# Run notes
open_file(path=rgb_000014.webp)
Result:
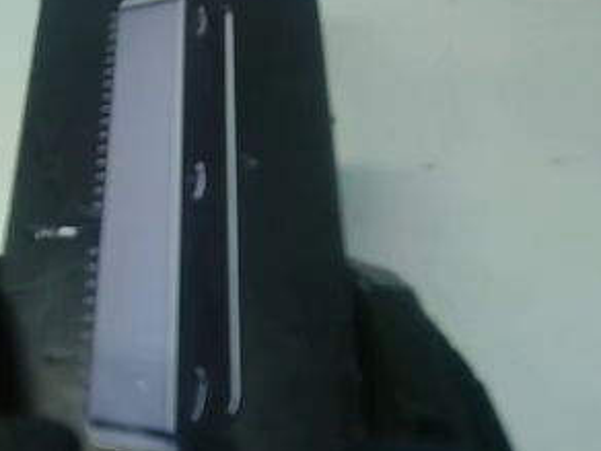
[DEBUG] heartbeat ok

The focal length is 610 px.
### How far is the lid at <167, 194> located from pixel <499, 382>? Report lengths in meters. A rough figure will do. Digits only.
0.13

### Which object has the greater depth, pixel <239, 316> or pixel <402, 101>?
pixel <402, 101>

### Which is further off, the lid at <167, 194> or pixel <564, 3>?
pixel <564, 3>

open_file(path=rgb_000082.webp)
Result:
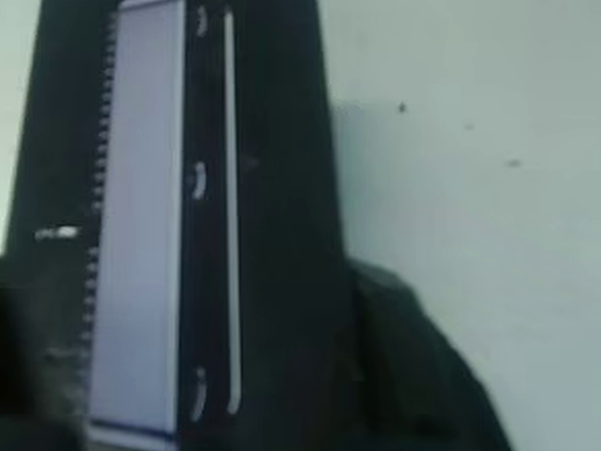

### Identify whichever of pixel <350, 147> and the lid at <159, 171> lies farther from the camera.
pixel <350, 147>

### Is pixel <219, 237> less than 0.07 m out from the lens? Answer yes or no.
no

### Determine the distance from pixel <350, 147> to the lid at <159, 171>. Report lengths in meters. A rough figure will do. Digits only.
0.09

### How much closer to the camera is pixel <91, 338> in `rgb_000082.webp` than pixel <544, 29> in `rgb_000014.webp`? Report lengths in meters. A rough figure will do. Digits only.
0.14

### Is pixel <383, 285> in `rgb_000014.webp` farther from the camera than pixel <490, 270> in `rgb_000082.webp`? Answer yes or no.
no

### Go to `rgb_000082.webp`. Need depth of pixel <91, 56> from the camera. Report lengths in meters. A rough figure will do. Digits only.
0.12

